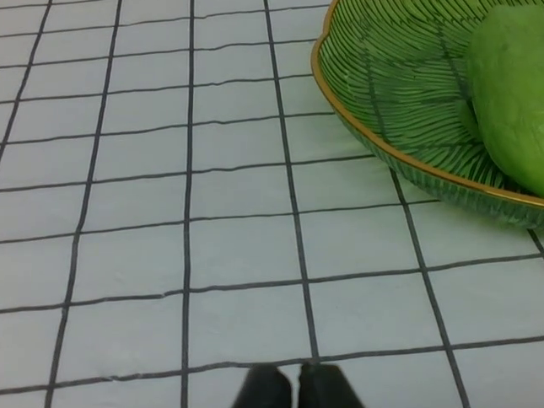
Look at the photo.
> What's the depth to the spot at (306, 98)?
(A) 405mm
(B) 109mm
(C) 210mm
A
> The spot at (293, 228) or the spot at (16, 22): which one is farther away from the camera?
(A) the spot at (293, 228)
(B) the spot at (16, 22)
B
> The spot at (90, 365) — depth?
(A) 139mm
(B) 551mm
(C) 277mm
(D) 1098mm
C
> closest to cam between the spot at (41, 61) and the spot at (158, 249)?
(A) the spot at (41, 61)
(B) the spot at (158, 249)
B
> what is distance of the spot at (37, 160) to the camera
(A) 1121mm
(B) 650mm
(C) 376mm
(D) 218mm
C
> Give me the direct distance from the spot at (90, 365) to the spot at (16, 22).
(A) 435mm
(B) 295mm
B
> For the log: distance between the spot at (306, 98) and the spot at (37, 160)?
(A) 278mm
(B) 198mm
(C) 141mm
C
